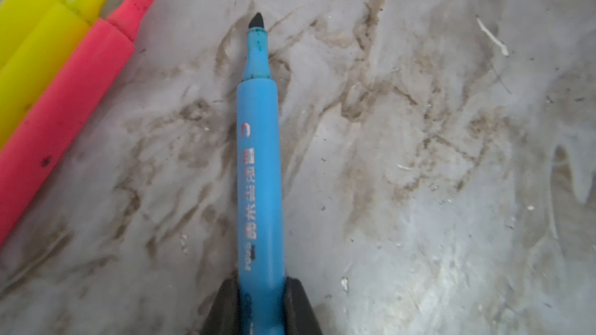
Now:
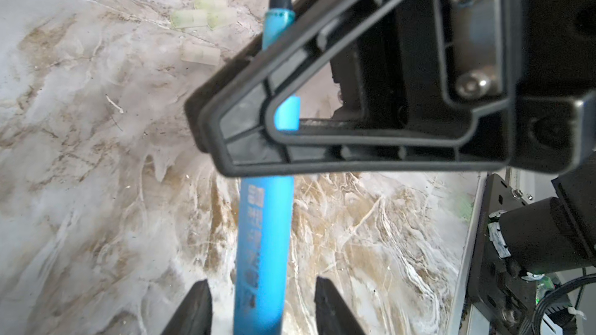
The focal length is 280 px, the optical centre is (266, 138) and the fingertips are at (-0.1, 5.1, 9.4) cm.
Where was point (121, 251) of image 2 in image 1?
[531, 327]
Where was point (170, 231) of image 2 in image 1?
out of view
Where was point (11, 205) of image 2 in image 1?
[374, 222]
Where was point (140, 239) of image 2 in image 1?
[558, 311]
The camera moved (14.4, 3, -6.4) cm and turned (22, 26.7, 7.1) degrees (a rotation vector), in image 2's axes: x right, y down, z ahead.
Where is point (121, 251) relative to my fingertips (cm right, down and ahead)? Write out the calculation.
Same point in image 1: (531, 327)
Lens distortion: small
With the camera's turn undone = (531, 327) rotated by (-22, -26.7, -7.1) degrees = (418, 404)
Disparity in x = 418 - 121 = 297 px
Pixels from centre = 418 - 266 = 152 px
Depth = (focal length * move right - pixels from centre * move ahead) / disparity = (280 * 14.4 - 152 * (-6.4)) / 297 = (4032 - (-972.8)) / 297 = 5004.8 / 297 = 16.9 cm
Right of the camera ≈ -8.8 cm
Down from the camera ≈ 6.3 cm
Offset = (right, down, depth) - fingertips = (-8.8, 6.3, 16.9) - (-0.1, 5.1, 9.4) = (-8.7, 1.2, 7.5) cm
Between the fingers? no
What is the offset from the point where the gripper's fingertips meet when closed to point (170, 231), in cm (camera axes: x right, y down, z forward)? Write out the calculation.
Same point in image 1: out of view, so can't triangulate
Depth ≈ 18.6 cm
Right of the camera ≈ -6.3 cm
Down from the camera ≈ 5.8 cm
Offset = (right, down, depth) - fingertips = (-6.3, 5.8, 18.6) - (-0.1, 5.1, 9.4) = (-6.2, 0.7, 9.2) cm
Between the fingers? no
